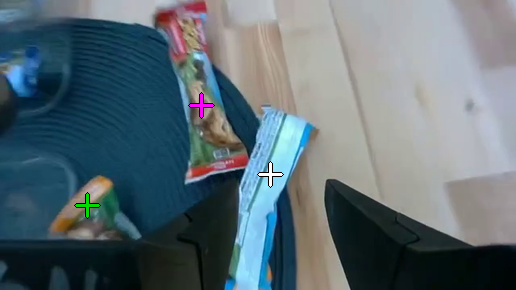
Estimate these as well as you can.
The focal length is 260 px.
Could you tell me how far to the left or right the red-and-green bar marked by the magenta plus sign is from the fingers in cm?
left by 4.8 cm
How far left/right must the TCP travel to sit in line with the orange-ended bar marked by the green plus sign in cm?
left by 11.7 cm
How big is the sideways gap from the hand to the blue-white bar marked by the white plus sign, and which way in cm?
left by 0.4 cm
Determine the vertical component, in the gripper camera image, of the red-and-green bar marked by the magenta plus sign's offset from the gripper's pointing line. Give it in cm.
up by 2.4 cm
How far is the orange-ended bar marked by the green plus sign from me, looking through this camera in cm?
around 16.0 cm
